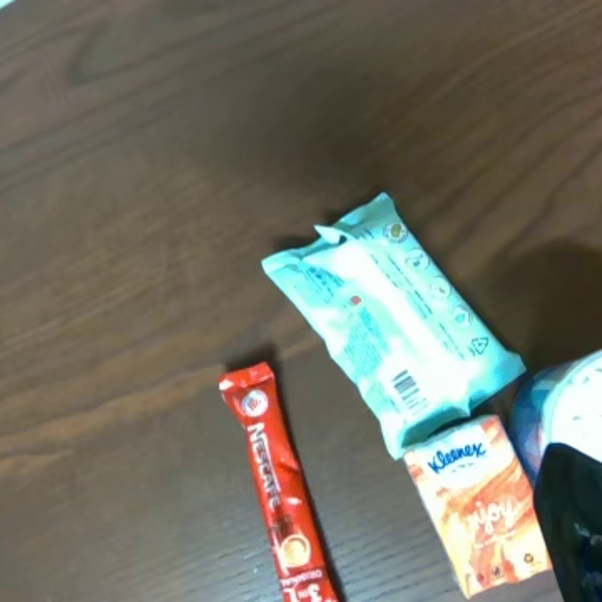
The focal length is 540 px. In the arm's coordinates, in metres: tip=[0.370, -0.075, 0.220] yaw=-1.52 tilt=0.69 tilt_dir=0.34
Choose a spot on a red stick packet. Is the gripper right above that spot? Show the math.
Red stick packet: pixel (248, 385)
Spot straight below the gripper: (347, 445)
Gap right in the image ≈ -0.056 m
Gap up in the image ≈ 0.035 m
Image right, in the arm's axes = (cos(yaw), sin(yaw)) = (cos(-1.52), sin(-1.52)) = (0.051, -0.999)
Image up, in the arm's axes = (-sin(yaw), cos(yaw)) = (0.999, 0.051)
Move = gap right × image right + gap up × image up = -0.056 × (0.051, -0.999) + 0.035 × (0.999, 0.051) = (0.032, 0.058) m
Target = tip + move = (0.370, -0.075) + (0.032, 0.058) = (0.402, -0.017) m
Length of the move = √(0.032² + 0.058²) = 0.066 m
Lined up (within 0.02 m)? 0.066 ≥ 0.02, so no
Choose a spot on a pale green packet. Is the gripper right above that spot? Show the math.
Pale green packet: pixel (422, 358)
Spot straight below the gripper: (347, 445)
Gap right in the image ≈ 0.043 m
Gap up in the image ≈ 0.047 m
Image right, in the arm's axes = (cos(yaw), sin(yaw)) = (cos(-1.52), sin(-1.52)) = (0.051, -0.999)
Image up, in the arm's axes = (-sin(yaw), cos(yaw)) = (0.999, 0.051)
Move = gap right × image right + gap up × image up = 0.043 × (0.051, -0.999) + 0.047 × (0.999, 0.051) = (0.049, -0.041) m
Target = tip + move = (0.370, -0.075) + (0.049, -0.041) = (0.419, -0.116) m
Length of the move = √(0.049² + (-0.041)²) = 0.064 m
Lined up (within 0.02 m)? 0.064 ≥ 0.02, so no
